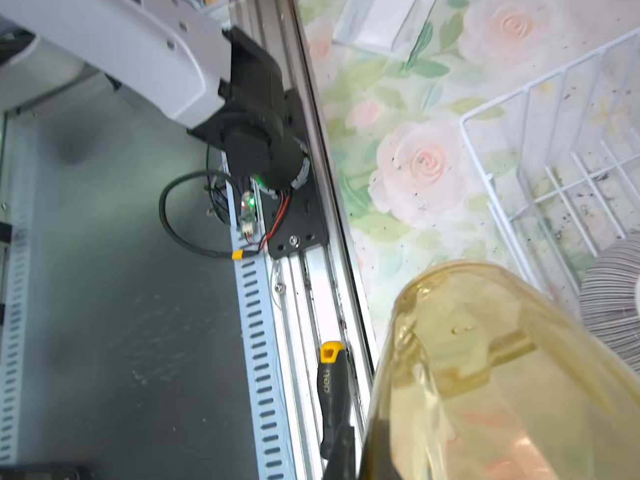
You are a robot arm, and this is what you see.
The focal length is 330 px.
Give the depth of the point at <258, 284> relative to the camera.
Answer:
about 388 millimetres
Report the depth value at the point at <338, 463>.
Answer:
about 75 millimetres
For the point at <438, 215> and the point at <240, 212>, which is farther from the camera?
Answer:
the point at <240, 212>
